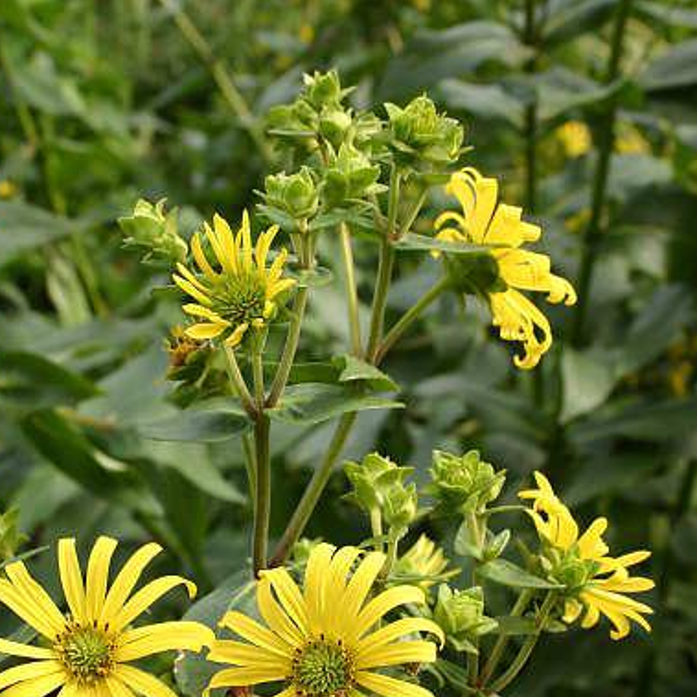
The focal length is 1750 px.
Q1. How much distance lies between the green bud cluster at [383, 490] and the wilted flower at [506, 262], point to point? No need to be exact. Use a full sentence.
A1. Taking depth into account, the green bud cluster at [383, 490] and the wilted flower at [506, 262] are 3 inches apart.

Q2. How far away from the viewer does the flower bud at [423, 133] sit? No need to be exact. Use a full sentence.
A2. The distance between the camera and the flower bud at [423, 133] comes out to 20 inches.

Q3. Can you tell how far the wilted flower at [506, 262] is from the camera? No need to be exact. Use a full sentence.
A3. Along the camera's viewing axis, the wilted flower at [506, 262] is 21 inches out.

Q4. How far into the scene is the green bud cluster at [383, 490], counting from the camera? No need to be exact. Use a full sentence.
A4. Seen from the camera, the green bud cluster at [383, 490] lies at a depth of 20 inches.

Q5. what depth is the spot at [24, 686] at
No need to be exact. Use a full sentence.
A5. The camera sees the spot at [24, 686] at a depth of 19 inches.

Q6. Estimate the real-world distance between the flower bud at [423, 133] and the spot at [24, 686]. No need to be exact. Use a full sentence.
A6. From the flower bud at [423, 133] to the spot at [24, 686] it is 8 inches.

